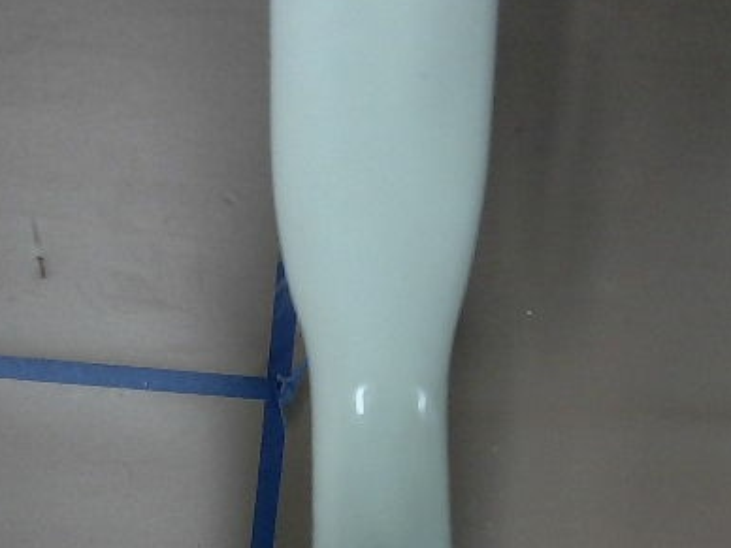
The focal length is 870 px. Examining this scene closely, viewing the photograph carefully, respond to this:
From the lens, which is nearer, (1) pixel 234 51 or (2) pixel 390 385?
(2) pixel 390 385

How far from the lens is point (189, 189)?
1.166ft

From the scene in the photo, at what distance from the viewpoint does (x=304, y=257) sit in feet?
0.50

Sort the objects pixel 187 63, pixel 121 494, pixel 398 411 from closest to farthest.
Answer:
1. pixel 398 411
2. pixel 187 63
3. pixel 121 494

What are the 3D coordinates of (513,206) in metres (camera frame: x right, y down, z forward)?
(0.060, -0.028, 0.364)

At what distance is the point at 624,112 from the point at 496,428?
14.2 centimetres

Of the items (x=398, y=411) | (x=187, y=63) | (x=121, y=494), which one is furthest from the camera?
(x=121, y=494)

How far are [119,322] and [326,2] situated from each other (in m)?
0.25

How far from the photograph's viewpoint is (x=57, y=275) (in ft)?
1.18

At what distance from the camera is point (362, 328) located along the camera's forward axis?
0.15 metres

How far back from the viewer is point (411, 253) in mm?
148

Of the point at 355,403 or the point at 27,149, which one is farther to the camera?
the point at 27,149

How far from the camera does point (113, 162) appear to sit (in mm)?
352

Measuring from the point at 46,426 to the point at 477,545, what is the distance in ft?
0.65

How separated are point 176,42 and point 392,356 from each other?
0.780 feet

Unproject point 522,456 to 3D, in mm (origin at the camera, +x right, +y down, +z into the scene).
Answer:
(69, 81, 384)

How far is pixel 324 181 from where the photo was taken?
148 mm

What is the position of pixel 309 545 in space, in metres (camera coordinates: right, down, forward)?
(-0.025, 0.122, 0.387)

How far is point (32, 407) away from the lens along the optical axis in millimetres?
367

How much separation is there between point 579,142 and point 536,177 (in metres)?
0.02

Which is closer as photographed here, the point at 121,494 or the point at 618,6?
the point at 618,6

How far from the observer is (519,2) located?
0.35m

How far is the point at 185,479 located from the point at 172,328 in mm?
68
